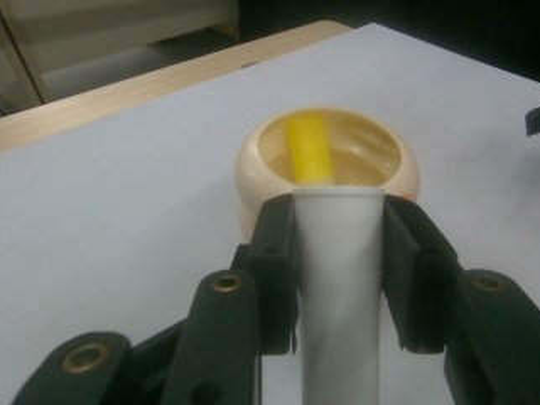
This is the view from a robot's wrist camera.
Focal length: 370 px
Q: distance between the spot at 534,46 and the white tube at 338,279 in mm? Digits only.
796

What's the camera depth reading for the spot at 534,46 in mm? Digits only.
644

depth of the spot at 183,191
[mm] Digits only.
313

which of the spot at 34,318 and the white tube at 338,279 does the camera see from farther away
spot at 34,318

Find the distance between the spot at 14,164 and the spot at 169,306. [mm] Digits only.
208

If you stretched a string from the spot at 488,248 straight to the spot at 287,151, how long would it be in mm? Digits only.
179

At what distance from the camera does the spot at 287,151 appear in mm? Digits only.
228

